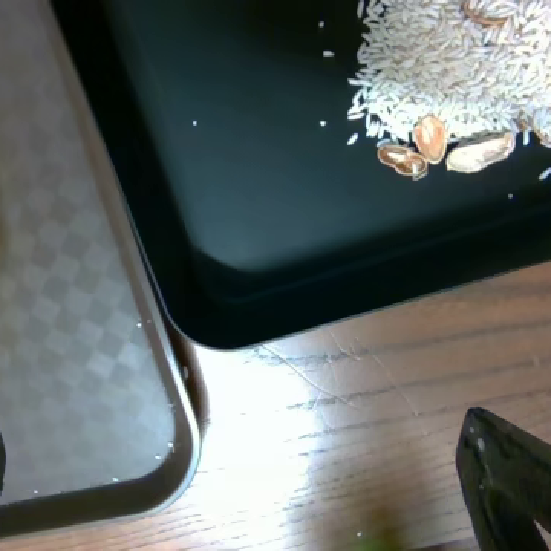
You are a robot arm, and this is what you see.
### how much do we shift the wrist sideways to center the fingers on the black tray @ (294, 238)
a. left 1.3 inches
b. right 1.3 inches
b

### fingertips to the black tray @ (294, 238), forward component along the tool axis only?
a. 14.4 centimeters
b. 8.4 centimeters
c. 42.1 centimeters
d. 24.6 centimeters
a

